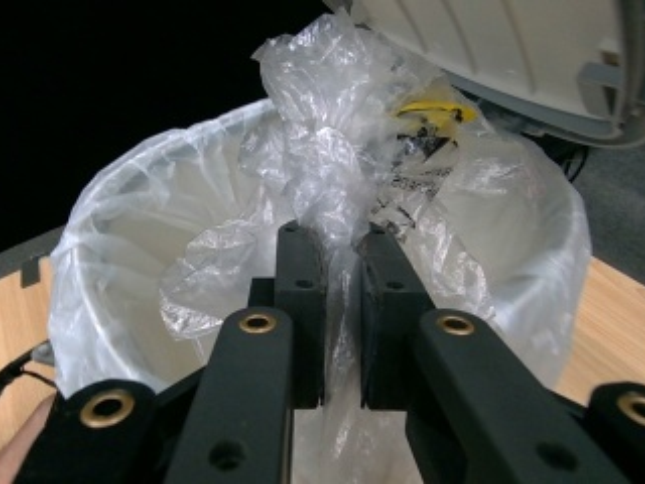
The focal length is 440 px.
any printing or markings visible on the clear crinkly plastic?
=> Yes, it has black printing and a yellow patch toward the right side.
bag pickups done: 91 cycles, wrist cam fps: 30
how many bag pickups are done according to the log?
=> 91 cycles
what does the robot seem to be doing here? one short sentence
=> It seems to be handling a clear plastic bag at a lined bin, either dropping it in or pulling it out.
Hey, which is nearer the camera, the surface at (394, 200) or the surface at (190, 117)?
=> The surface at (394, 200).
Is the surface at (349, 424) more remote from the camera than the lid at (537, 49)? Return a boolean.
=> False
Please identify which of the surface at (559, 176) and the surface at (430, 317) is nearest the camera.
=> The surface at (430, 317).
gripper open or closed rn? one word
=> Closed
